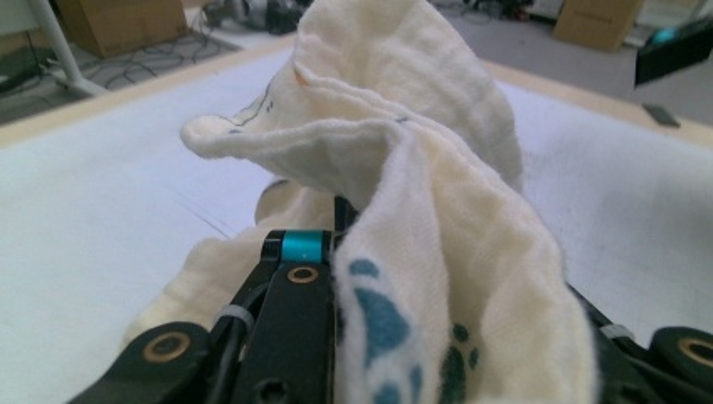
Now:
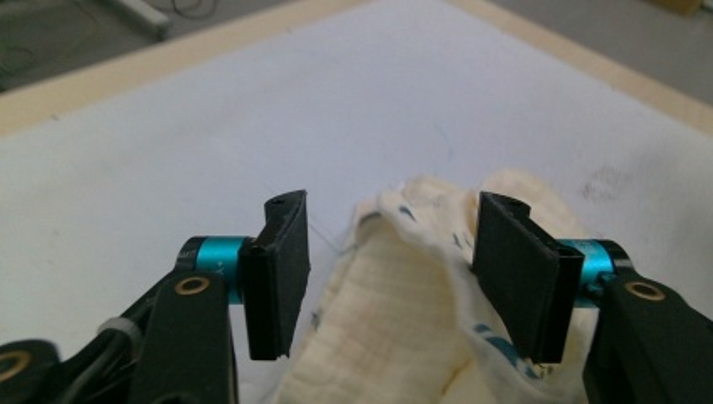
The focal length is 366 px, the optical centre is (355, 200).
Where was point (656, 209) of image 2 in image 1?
[576, 182]
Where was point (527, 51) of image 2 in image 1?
hidden
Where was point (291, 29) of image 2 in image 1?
[220, 73]
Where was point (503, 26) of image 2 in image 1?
hidden
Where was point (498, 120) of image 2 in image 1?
hidden
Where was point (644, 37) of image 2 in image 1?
[583, 74]
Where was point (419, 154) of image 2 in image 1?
hidden
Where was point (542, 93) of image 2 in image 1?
hidden
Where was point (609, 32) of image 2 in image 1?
[551, 73]
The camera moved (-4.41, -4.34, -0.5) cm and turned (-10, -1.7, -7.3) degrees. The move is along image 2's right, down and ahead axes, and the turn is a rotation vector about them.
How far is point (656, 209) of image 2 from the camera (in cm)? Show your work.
Same point in image 1: (576, 182)
Lens distortion: small
Without the rotation = (576, 182) rotated by (10, 1.7, 7.3) degrees = (600, 146)
Parallax in y = 146 - 209 = -63 px
Pixels from centre = 146 - 200 = -54 px
Depth = (focal length * move down - pixels from centre * move ahead) / parallax = (366 * (-4.34) - (-54) * (-0.5)) / (-63) = (-1588.44 - 27) / (-63) = -1615.44 / (-63) = 25.6 cm
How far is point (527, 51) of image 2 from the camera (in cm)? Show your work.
Same point in image 1: hidden, so can't triangulate
Depth by eye ≈ 38.3 cm
